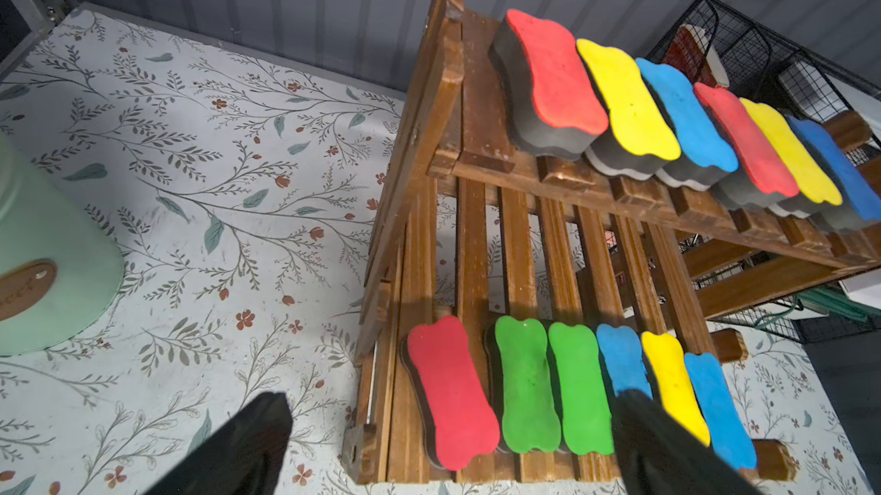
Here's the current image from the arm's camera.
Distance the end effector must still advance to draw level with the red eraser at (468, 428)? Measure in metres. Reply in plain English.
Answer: The remaining forward travel before the fingers are even with the red eraser at (468, 428) is 0.050 metres.
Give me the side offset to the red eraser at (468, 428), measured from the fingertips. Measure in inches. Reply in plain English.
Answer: Measured left/right from the fingertips, the red eraser at (468, 428) sits 0.5 inches to the right.
